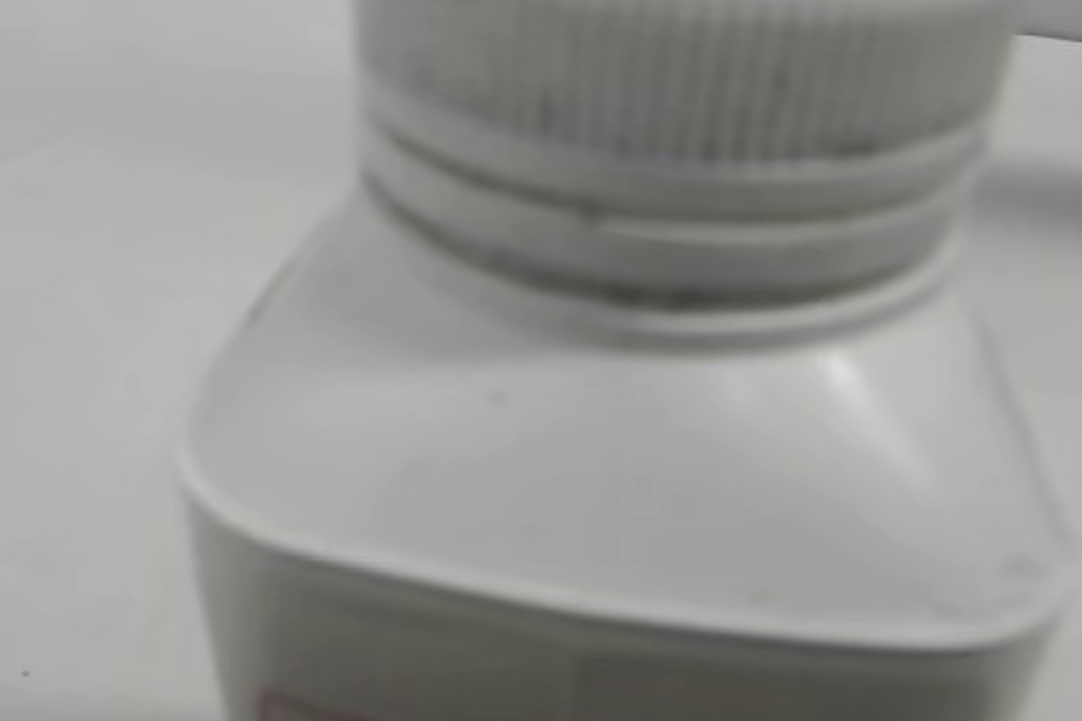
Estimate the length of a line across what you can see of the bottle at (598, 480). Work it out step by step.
Real size ≈ 17.4 cm
Edges: (185, 480), (1043, 480)
Size in pixels = 1043 - 185 = 858 px
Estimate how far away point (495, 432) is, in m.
0.218
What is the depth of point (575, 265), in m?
0.287
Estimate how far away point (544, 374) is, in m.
0.237
